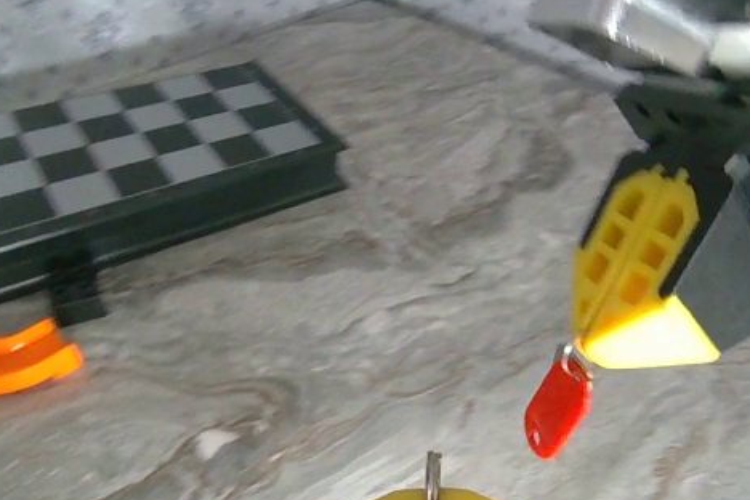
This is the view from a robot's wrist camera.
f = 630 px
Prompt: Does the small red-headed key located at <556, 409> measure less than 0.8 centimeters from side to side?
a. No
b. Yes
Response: a

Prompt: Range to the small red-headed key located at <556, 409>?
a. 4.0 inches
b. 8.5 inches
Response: b

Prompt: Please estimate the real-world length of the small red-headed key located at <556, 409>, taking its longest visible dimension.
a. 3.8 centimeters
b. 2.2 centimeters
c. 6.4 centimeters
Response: a

